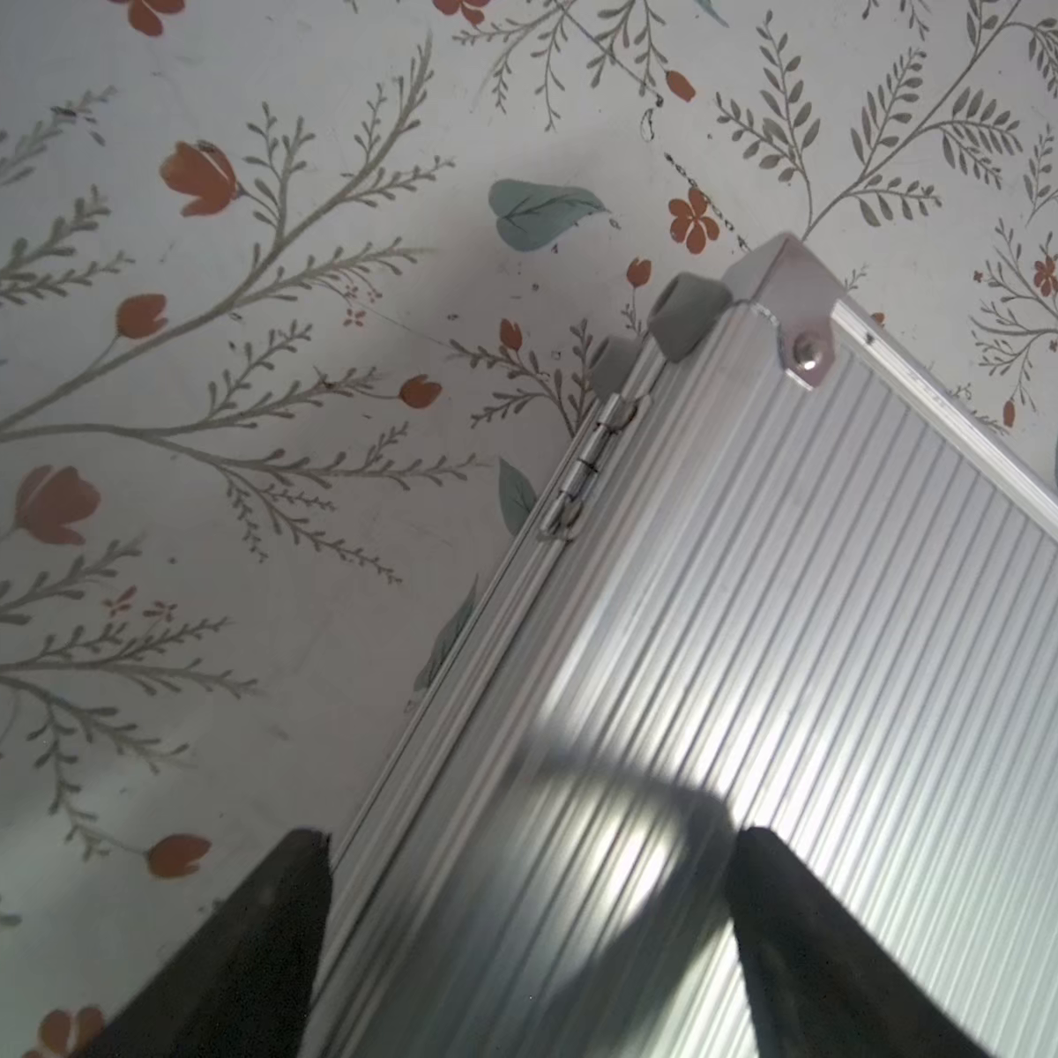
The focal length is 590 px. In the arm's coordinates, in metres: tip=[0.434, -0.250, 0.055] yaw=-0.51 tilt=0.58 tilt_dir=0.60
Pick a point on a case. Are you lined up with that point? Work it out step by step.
Case: pixel (805, 626)
Where the gripper would land: (545, 858)
Error right in the picture: about 0.045 m
Error up in the picture: about 0.034 m
Picture right, in the arm's axes = (cos(yaw), sin(yaw)) = (cos(-0.51), sin(-0.51)) = (0.873, -0.488)
Picture up, in the arm's axes = (-sin(yaw), cos(yaw)) = (0.488, 0.873)
Move = error right * picture right + error up * picture up = 0.045 * (0.873, -0.488) + 0.034 * (0.488, 0.873) = (0.056, 0.008) m
Target = tip + move = (0.434, -0.250) + (0.056, 0.008) = (0.490, -0.242) m
Distance to move = sqrt(0.056^2 + 0.008^2) = 0.057 m
Lined up (within 0.02 m)? 0.057 >= 0.02, so no
